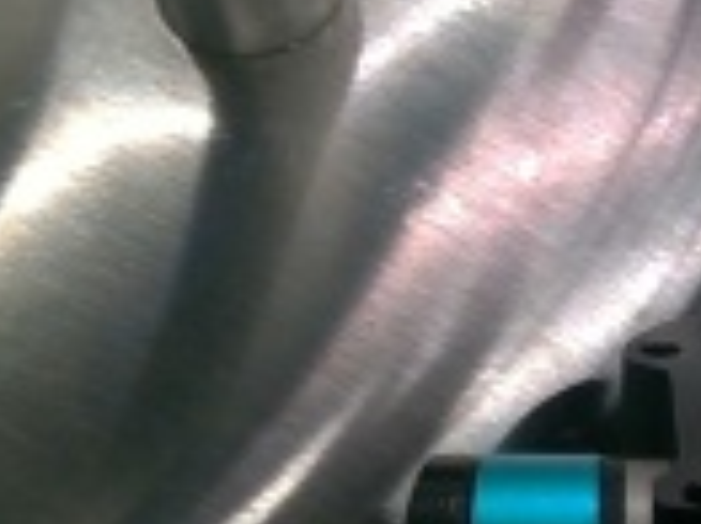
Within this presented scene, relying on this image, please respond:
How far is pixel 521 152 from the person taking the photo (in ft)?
0.420

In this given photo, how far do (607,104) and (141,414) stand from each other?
0.197 feet

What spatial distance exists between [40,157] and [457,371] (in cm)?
5.0

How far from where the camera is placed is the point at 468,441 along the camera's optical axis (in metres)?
0.112

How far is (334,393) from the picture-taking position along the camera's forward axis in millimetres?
115

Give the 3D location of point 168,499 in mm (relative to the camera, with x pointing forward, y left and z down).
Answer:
(111, 16, 22)

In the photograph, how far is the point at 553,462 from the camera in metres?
0.082

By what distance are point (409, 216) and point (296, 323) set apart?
0.017 m

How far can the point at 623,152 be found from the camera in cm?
12.7

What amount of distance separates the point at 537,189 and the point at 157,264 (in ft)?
0.130

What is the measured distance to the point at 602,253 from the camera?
4.75 inches

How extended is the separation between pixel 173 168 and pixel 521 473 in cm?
6.1

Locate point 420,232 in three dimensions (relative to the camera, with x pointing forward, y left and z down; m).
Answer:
(0.124, -0.008, -0.003)

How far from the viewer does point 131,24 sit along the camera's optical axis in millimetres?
140

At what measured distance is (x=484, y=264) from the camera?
0.121m

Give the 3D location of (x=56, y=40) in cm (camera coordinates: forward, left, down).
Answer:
(14.0, 3.1, -2.4)

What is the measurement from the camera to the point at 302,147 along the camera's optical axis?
0.130m
